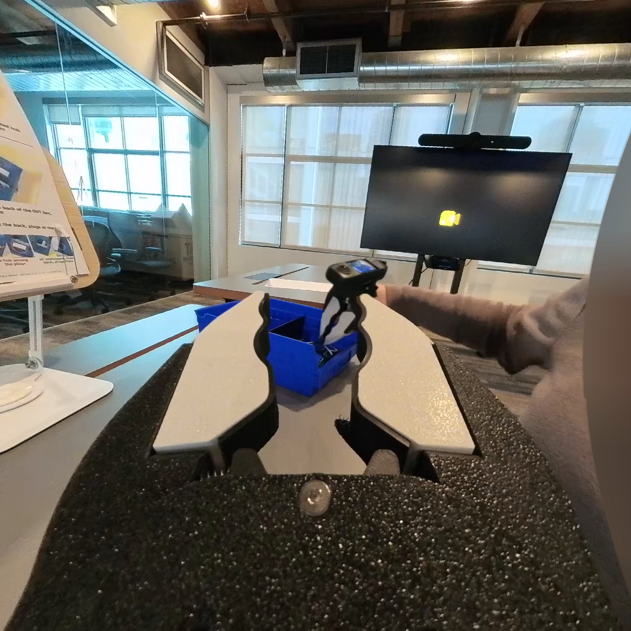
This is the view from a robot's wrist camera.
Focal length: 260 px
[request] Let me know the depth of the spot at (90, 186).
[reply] Roughly 394 centimetres
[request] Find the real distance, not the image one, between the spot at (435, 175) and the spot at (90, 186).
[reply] Roughly 475 centimetres
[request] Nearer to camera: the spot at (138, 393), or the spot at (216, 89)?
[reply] The spot at (138, 393)
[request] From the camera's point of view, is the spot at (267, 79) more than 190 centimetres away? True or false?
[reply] True
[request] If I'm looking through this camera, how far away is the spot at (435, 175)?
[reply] Roughly 249 centimetres
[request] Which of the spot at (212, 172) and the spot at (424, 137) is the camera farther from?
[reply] The spot at (212, 172)
